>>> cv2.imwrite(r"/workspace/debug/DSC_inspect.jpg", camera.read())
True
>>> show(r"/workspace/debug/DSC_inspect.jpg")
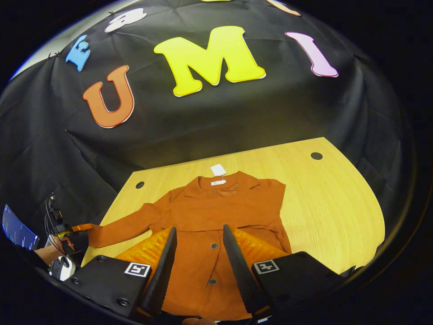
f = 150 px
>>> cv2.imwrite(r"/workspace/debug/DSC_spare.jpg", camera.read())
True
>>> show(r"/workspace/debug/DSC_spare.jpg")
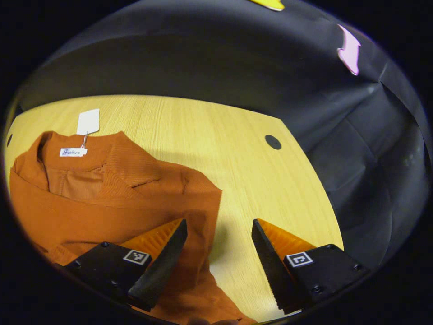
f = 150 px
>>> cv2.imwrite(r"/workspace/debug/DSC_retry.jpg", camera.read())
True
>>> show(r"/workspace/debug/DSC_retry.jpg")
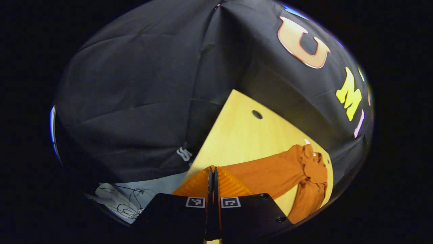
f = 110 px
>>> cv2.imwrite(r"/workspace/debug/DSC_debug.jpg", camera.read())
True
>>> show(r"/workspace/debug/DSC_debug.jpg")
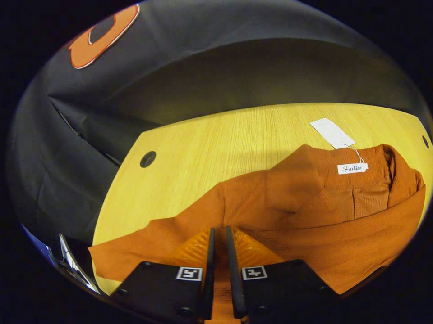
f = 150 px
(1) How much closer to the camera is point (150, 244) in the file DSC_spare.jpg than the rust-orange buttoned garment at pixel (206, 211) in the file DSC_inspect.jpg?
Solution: 34.2 cm.
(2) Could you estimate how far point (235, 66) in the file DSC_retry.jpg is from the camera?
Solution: 42.4 cm.
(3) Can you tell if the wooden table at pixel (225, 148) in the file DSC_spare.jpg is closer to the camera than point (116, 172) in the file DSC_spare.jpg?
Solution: Nope.
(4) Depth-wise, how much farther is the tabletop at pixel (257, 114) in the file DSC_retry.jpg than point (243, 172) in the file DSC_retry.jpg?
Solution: 21.8 cm.
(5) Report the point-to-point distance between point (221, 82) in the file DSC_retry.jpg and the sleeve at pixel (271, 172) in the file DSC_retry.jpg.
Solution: 47.7 cm.
